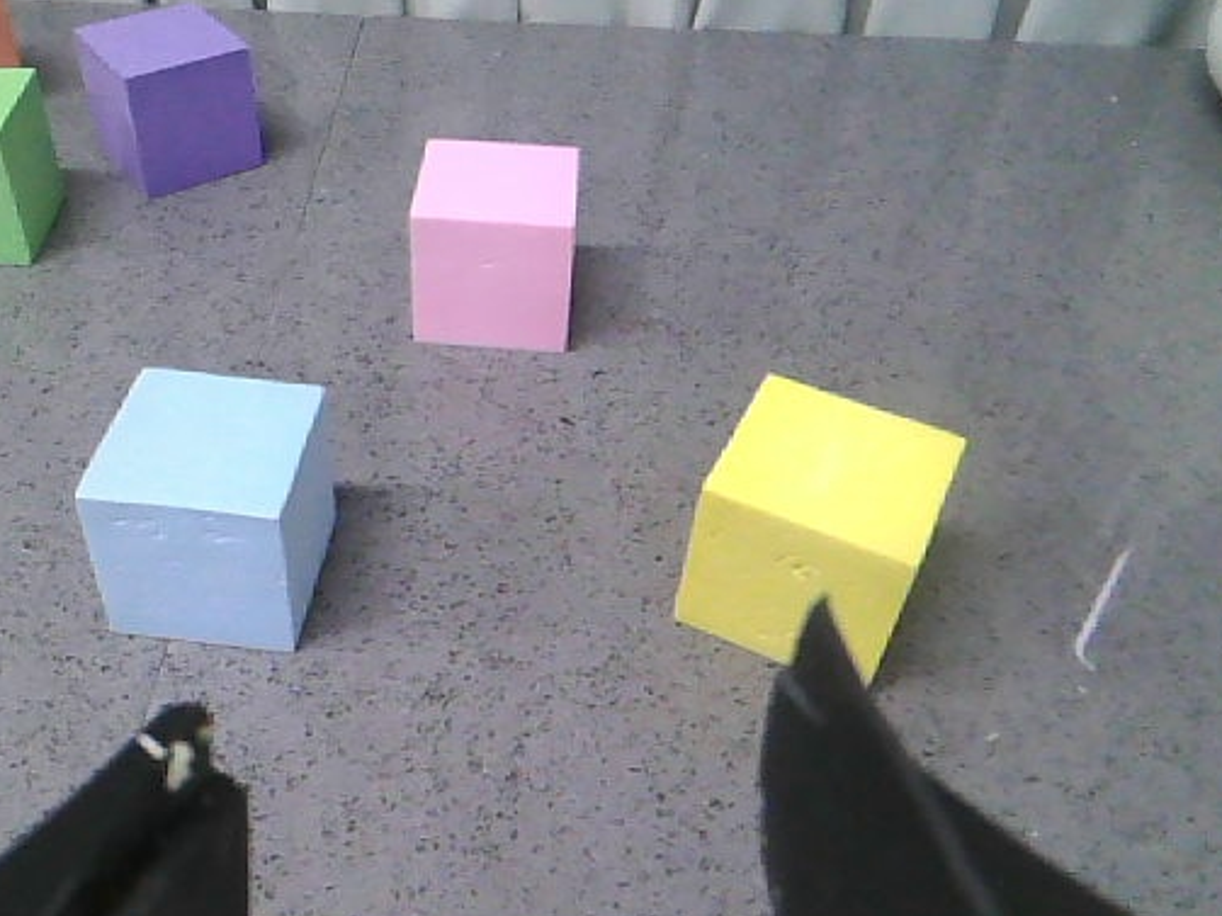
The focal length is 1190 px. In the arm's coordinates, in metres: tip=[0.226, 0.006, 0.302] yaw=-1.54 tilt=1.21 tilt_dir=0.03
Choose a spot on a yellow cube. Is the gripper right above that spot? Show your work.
Yellow cube: pixel (827, 487)
Going straight down, the gripper lands: below the image
Offset right in the image ~ 0.095 m
Offset up in the image ~ 0.184 m
Image right, in the arm's axes = (cos(yaw), sin(yaw)) = (cos(-1.54), sin(-1.54)) = (0.031, -1.000)
Image up, in the arm's axes = (-sin(yaw), cos(yaw)) = (1.000, 0.031)
Move = offset right * image right + offset up * image up = 0.095 * (0.031, -1.000) + 0.184 * (1.000, 0.031) = (0.187, -0.089) m
Goal = tip + move = (0.226, 0.006) + (0.187, -0.089) = (0.413, -0.083) m
Distance to move = sqrt(0.187**2 + (-0.089)**2) = 0.207 m
Lined up (within 0.02 m)? 0.207 >= 0.02, so no
